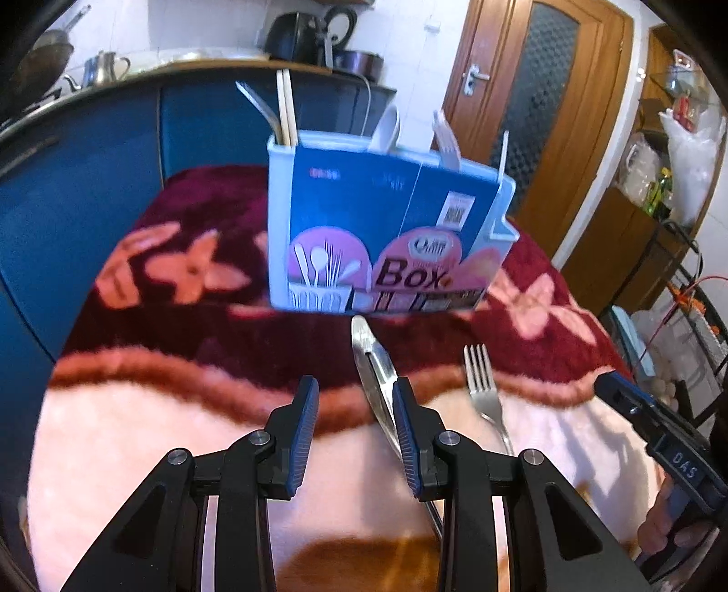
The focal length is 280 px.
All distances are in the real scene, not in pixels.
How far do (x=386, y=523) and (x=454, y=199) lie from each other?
17.8 cm

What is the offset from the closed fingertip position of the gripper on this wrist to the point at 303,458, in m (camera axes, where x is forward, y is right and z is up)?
(-0.047, -0.018, -0.014)

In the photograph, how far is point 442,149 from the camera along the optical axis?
172 mm

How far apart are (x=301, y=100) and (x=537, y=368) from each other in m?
0.873

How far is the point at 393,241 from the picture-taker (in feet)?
0.532

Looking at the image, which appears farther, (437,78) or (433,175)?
(437,78)

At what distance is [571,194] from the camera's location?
1043mm

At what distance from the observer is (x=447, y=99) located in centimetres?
104.0

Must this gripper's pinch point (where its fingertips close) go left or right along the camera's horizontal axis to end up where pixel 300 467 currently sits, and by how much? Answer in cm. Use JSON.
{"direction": "left", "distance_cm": 1.8}

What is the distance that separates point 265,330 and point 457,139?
142.2 cm

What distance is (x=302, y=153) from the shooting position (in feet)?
0.399

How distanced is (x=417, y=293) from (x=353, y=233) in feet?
0.237

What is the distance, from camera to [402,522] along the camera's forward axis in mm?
111

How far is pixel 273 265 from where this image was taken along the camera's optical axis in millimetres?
180

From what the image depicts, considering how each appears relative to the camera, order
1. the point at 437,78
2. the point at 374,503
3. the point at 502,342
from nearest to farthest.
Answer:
the point at 374,503 → the point at 502,342 → the point at 437,78

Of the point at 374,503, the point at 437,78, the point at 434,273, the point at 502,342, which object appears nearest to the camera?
the point at 374,503

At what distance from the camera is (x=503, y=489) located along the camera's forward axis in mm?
63

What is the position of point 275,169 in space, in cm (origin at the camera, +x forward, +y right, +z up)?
(13.1, -4.4, 7.5)

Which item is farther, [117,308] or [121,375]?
[117,308]

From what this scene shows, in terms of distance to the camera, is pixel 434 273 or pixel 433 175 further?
pixel 434 273

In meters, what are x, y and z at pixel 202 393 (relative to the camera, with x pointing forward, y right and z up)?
(0.138, -0.088, -0.046)

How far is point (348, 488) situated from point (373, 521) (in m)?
0.022

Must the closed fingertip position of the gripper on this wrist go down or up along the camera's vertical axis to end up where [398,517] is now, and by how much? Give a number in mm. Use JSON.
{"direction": "down", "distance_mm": 69}

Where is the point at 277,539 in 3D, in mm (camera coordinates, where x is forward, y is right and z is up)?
(95, -38, -107)

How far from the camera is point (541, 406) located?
0.564 ft

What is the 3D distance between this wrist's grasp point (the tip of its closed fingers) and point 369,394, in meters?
0.030

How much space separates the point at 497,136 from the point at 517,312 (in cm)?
129.6
